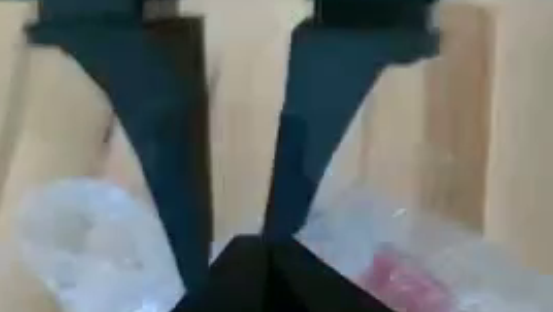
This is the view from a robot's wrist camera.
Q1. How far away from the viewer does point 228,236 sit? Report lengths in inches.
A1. 12.1 in

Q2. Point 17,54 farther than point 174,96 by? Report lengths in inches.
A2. 6.9 in

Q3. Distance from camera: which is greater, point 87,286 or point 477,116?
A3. Point 477,116

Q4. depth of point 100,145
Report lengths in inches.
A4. 12.4 in

